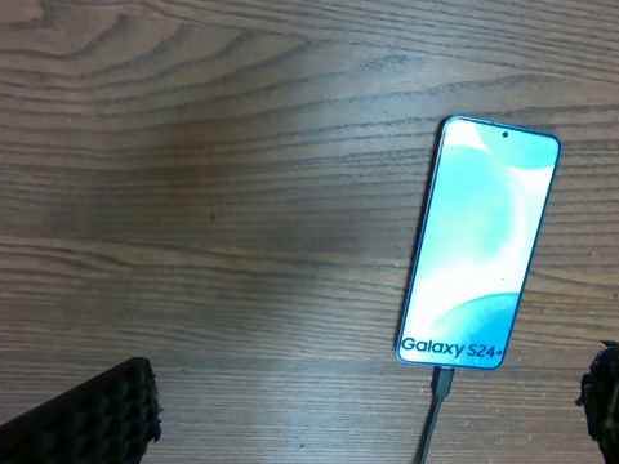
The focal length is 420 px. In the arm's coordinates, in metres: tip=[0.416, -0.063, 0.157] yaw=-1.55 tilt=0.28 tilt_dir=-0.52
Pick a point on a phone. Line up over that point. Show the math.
Phone: pixel (495, 159)
Spot straight below the gripper: (320, 230)
Error right in the picture ≈ 0.103 m
Error up in the picture ≈ 0.043 m
Picture right, in the arm's axes = (cos(yaw), sin(yaw)) = (cos(-1.55), sin(-1.55)) = (0.021, -1.000)
Picture up, in the arm's axes = (-sin(yaw), cos(yaw)) = (1.000, 0.021)
Move = error right × picture right + error up × picture up = 0.103 × (0.021, -1.000) + 0.043 × (1.000, 0.021) = (0.045, -0.102) m
Target = tip + move = (0.416, -0.063) + (0.045, -0.102) = (0.461, -0.165) m
Distance to move = √(0.045² + (-0.102)²) = 0.111 m
Lined up to begin with (within 0.02 m)? 0.111 ≥ 0.02, so no
